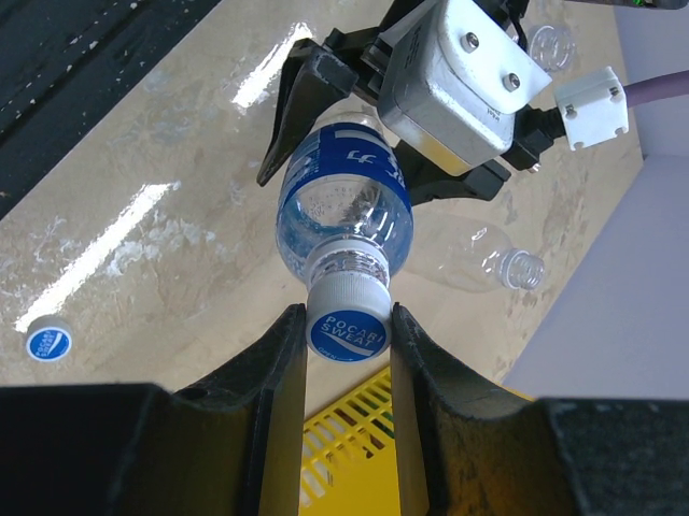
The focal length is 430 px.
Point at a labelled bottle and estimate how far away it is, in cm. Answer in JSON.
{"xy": [463, 253], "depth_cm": 35.4}
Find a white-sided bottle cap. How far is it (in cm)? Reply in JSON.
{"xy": [48, 335], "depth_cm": 32.1}
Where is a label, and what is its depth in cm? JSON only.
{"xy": [346, 335], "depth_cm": 13.6}
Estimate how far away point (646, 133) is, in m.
0.825
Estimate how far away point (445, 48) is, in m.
0.126
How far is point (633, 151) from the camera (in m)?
0.809
